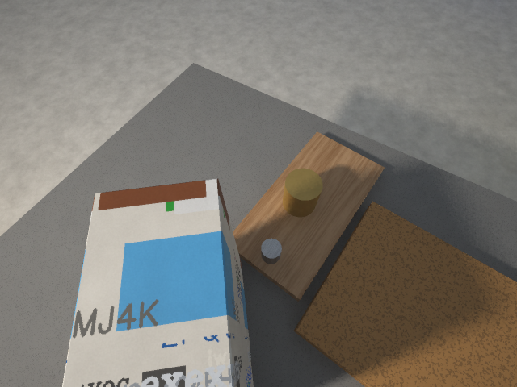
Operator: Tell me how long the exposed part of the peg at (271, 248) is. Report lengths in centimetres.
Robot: 2.5
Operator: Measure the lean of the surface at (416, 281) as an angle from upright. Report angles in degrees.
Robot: 90
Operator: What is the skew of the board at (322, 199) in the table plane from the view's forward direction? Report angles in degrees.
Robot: 38
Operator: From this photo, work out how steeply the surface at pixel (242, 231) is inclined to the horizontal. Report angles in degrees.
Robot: 0
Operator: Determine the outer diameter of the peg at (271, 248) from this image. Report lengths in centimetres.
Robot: 2.3
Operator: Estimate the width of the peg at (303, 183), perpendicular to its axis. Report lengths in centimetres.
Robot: 4.4
